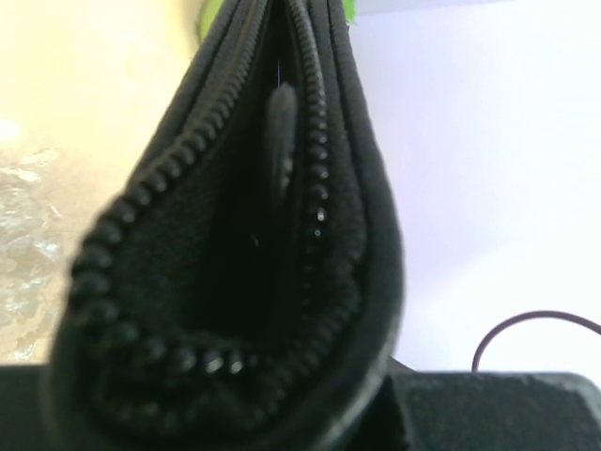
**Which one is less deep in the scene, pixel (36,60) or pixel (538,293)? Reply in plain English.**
Of pixel (36,60) and pixel (538,293), the camera is closer to pixel (36,60).

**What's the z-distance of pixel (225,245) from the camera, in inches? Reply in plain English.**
Seen from the camera, pixel (225,245) lies at a depth of 3.2 inches.

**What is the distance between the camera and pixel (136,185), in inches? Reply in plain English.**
Pixel (136,185) is at a depth of 2.5 inches.

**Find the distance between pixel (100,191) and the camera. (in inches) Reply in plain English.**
The camera is separated from pixel (100,191) by 15.8 inches.

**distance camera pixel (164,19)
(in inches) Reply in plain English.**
Seen from the camera, pixel (164,19) lies at a depth of 17.5 inches.

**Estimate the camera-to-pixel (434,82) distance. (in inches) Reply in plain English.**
The distance from the camera to pixel (434,82) is 29.9 inches.

